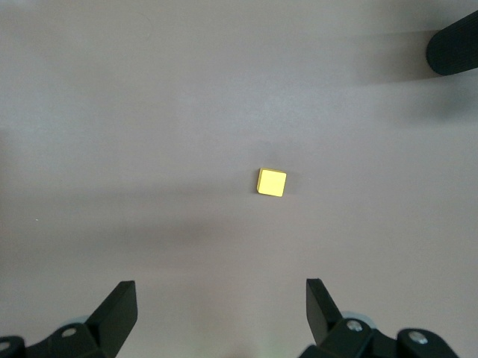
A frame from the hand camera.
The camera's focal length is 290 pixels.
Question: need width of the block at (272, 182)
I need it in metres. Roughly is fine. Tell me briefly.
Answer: Maybe 0.06 m.

